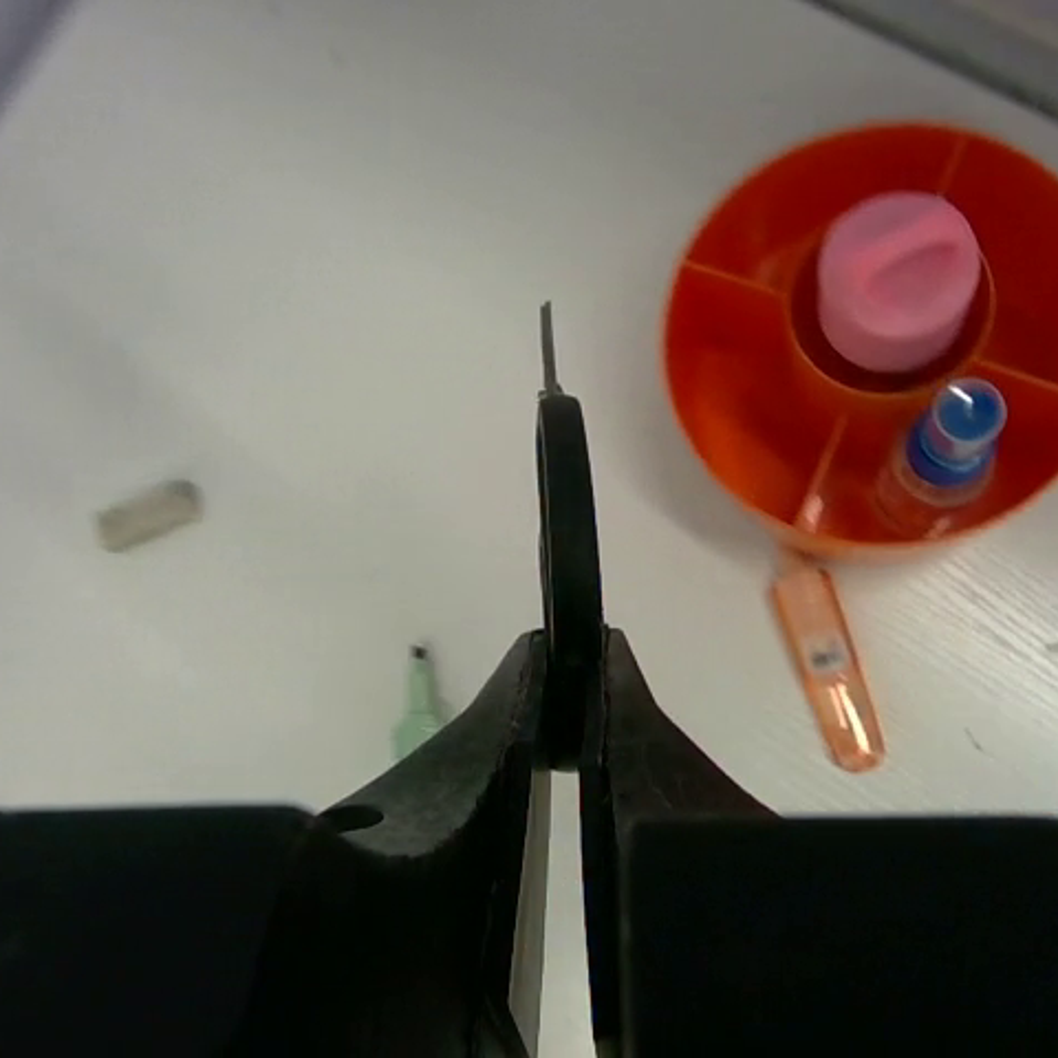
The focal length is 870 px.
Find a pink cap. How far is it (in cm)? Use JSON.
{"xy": [898, 263], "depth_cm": 22.8}
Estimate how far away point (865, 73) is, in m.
0.395
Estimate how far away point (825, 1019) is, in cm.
2.9
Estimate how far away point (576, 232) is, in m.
0.418
